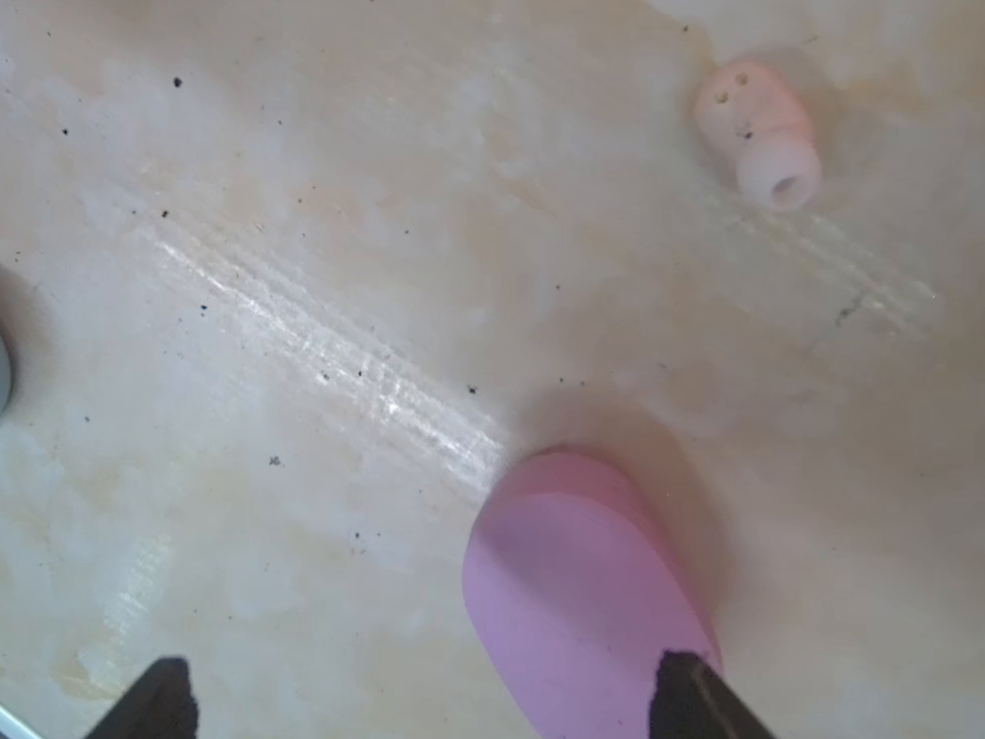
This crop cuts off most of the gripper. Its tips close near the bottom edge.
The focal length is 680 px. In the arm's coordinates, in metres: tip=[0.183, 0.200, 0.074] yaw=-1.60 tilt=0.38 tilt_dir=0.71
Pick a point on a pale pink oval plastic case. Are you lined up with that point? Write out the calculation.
Pale pink oval plastic case: pixel (577, 592)
Where the gripper would land: (478, 536)
Offset right in the image ≈ 0.019 m
Offset up in the image ≈ -0.006 m
Image right, in the arm's axes = (cos(yaw), sin(yaw)) = (cos(-1.60), sin(-1.60)) = (-0.029, -1.000)
Image up, in the arm's axes = (-sin(yaw), cos(yaw)) = (1.000, -0.029)
Move = offset right × image right + offset up × image up = 0.019 × (-0.029, -1.000) + (-0.006) × (1.000, -0.029) = (-0.007, -0.019) m
Goal = tip + move = (0.183, 0.200) + (-0.007, -0.019) = (0.176, 0.181) m
Length of the move = √((-0.007)² + (-0.019)²) = 0.02025 m
Lined up (within 0.02 m)? 0.02025 ≥ 0.02, so no
